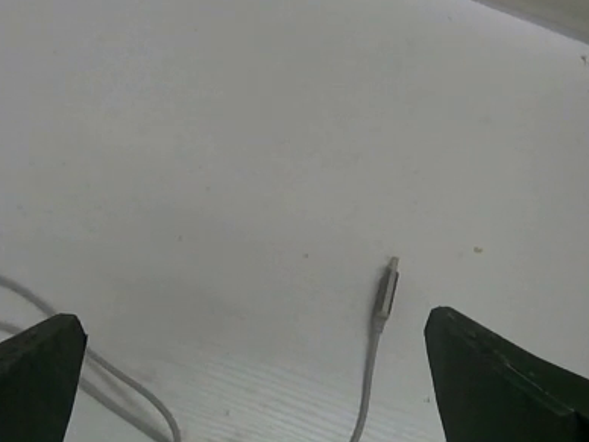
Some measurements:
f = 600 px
Of pixel (237, 383) and pixel (56, 50), is the latter farther from the camera? Write 1 for yes and 0 for no.
1
With the plug near (389, 287) as zero, what's the depth of pixel (577, 154) (cm)? Just the number.
11.0
Checking: how far is pixel (99, 378) from my camera right now (cm)? Just the number.
35.2
camera distance: pixel (418, 269) less than pixel (468, 394)? Write 1 for yes and 0 for no.
0
I need the actual distance from the plug near (389, 287) to pixel (237, 383), not the on-screen one. Give it in cm. Just the number.
12.0
Along the viewing direction, how far away is pixel (210, 184) (cm)? Just the number.
43.3
How far apart are pixel (99, 378) and pixel (210, 184) in real space, point to point (cm)? Just the number.
15.6
